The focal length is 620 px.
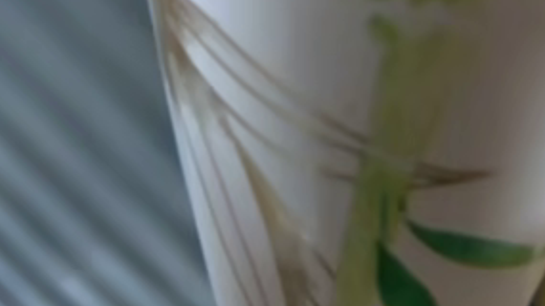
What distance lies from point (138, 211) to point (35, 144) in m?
0.025

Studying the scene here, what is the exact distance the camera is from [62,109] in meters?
0.126

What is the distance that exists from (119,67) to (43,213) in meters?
0.045

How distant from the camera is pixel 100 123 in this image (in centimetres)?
12.4

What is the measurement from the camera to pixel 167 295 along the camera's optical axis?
0.459 feet

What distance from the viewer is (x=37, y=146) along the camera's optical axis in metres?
0.133

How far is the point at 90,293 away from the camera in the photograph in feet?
0.489

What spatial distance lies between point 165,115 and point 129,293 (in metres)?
0.048

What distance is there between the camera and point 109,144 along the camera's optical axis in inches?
4.96

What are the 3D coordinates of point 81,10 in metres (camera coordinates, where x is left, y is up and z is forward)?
(0.034, 0.025, 0.114)

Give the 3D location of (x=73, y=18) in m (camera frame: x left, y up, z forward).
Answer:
(0.035, 0.024, 0.115)

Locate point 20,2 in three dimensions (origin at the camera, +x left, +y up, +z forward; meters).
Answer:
(0.046, 0.028, 0.118)

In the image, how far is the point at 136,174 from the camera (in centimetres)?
12.7

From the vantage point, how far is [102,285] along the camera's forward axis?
14.7cm

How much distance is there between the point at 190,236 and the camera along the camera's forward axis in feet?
0.425
